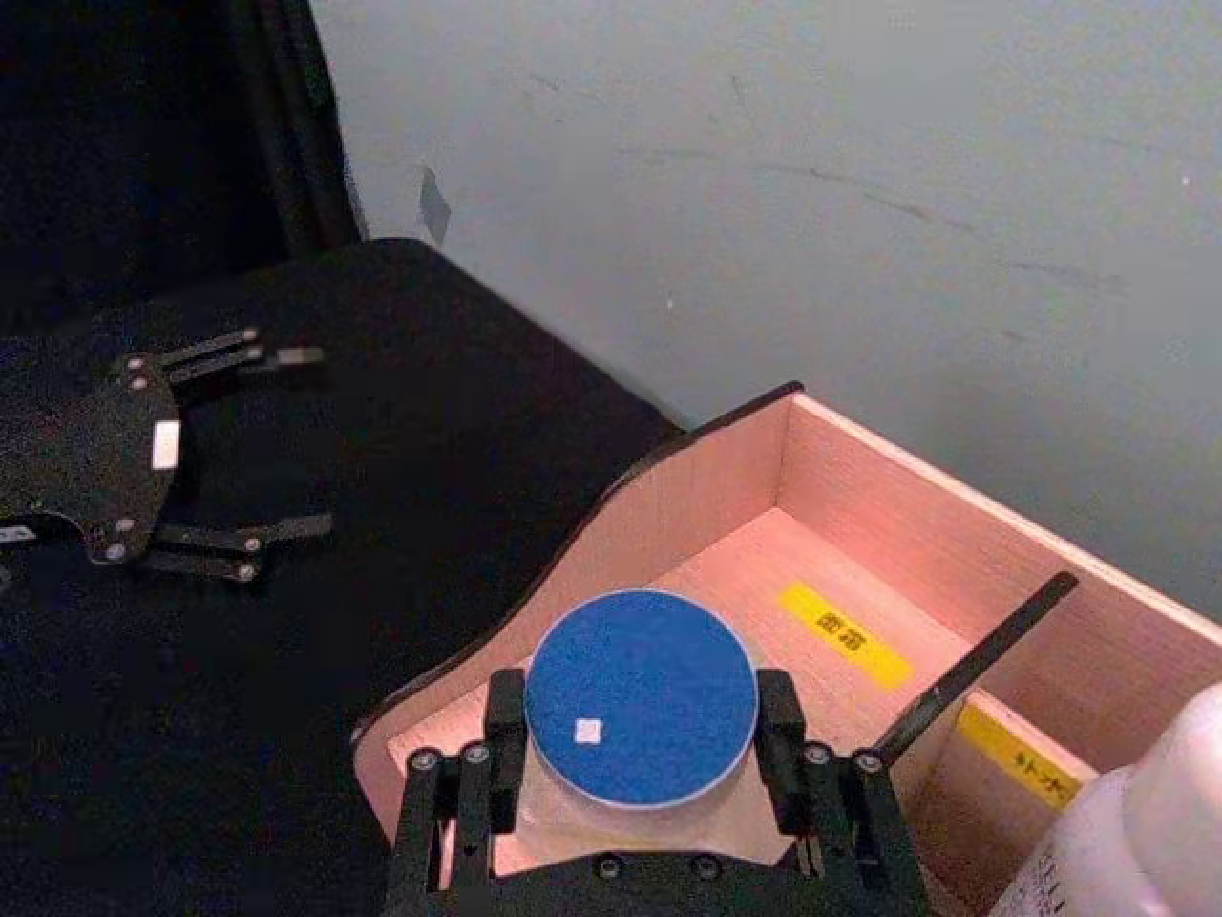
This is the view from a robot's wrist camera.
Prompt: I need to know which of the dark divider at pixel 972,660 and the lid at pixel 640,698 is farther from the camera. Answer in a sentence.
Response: Of the dark divider at pixel 972,660 and the lid at pixel 640,698, the more remote from the camera is the dark divider.

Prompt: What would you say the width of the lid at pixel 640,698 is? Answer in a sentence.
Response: To fit around the lid at pixel 640,698, the fingers should spread 4.5 cm.

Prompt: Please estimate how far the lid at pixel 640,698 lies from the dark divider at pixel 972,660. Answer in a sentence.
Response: A straight line from the lid at pixel 640,698 to the dark divider at pixel 972,660 would be 9.4 cm long.

